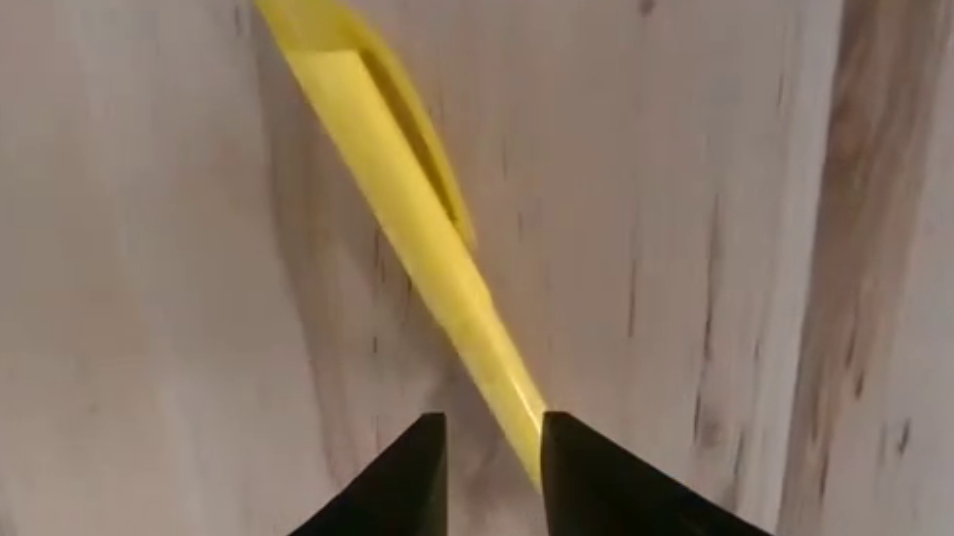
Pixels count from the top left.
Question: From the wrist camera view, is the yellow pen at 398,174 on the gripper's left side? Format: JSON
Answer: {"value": true}

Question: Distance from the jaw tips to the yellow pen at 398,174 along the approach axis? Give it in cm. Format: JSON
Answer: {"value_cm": 1.6}

